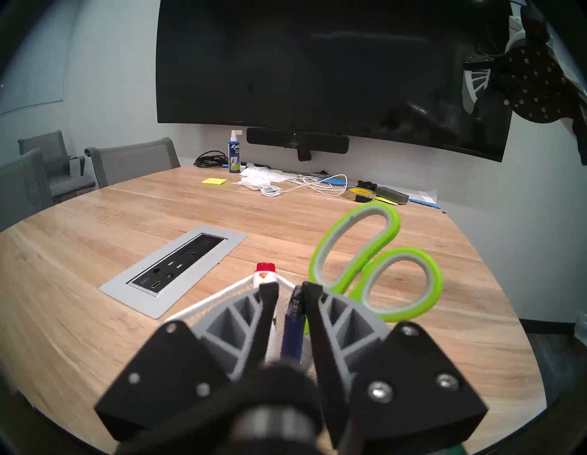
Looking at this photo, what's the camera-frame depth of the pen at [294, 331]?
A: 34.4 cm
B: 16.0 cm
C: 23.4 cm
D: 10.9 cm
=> D
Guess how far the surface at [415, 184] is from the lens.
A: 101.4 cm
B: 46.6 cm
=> A
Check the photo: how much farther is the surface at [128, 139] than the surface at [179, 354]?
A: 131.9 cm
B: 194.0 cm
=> A
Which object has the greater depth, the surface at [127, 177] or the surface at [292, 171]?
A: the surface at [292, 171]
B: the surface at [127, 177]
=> A
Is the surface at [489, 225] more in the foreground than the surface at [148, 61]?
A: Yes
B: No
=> A
